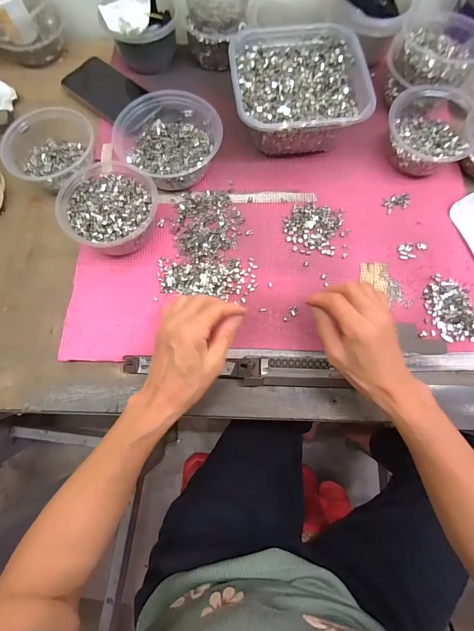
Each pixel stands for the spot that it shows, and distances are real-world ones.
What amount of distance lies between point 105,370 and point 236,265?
206 millimetres

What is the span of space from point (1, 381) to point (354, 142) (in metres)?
0.56

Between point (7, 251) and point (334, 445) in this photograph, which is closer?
point (7, 251)

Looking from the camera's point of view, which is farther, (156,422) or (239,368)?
(239,368)

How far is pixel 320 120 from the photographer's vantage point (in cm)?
41.1

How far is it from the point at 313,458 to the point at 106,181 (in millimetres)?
929

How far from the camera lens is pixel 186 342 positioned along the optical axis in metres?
0.31

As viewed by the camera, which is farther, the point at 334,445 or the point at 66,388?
the point at 334,445

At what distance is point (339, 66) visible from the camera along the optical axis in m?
0.46

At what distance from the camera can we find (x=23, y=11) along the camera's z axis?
475 mm

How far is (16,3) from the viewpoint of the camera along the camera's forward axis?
18.25 inches

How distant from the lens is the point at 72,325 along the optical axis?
40.0 cm

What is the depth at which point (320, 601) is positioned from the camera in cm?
35.9

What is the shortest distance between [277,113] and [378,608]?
26.62 inches

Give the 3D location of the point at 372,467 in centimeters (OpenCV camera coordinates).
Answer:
(39.1, 43.9, 95.5)

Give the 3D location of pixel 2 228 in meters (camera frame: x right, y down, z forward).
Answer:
(-0.323, -0.120, 0.456)

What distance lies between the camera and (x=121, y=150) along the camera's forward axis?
427 mm

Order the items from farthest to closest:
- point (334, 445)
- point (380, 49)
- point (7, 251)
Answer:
point (334, 445), point (380, 49), point (7, 251)

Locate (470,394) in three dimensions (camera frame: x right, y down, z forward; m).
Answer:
(0.272, 0.092, 0.384)

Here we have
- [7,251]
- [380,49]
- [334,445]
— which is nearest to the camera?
[7,251]

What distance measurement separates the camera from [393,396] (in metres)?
0.31

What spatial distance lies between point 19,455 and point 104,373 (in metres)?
0.83

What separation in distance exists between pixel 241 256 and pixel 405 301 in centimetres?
21.3
